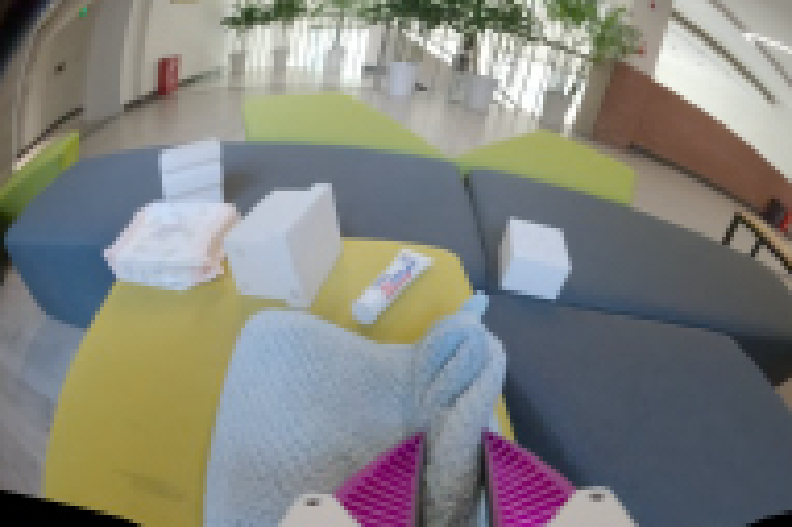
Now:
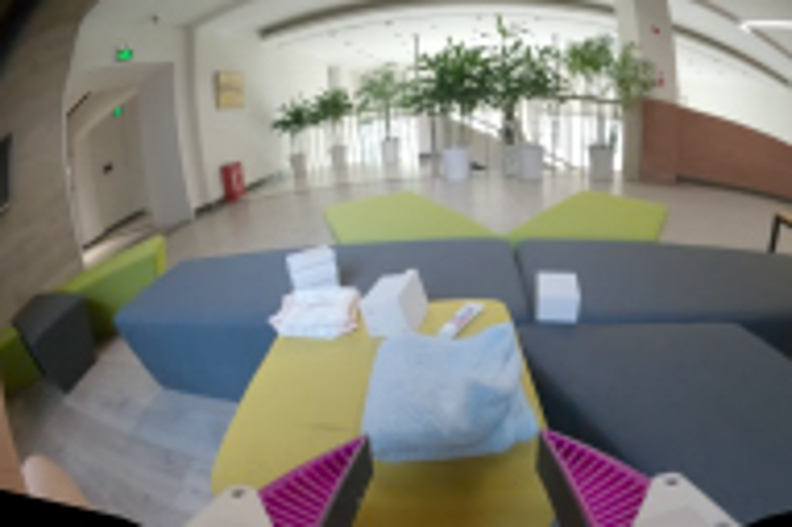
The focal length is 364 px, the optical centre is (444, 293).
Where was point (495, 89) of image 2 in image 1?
[463, 13]
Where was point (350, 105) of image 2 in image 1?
[305, 9]
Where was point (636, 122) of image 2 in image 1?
[603, 81]
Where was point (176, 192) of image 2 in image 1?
[111, 86]
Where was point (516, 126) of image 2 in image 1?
[473, 56]
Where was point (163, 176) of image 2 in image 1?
[104, 70]
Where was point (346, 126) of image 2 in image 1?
[295, 30]
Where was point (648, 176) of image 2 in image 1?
[602, 135]
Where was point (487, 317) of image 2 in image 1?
[435, 283]
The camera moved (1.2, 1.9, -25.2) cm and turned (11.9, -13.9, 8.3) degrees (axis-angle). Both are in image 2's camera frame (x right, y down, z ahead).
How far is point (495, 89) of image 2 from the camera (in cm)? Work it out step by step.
Same point in image 1: (463, 13)
Lens distortion: too large to triangulate
Depth by eye ≈ 370.0 cm
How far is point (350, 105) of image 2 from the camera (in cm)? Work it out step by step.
Same point in image 1: (305, 9)
Lens distortion: too large to triangulate
Depth by eye ≈ 581.6 cm
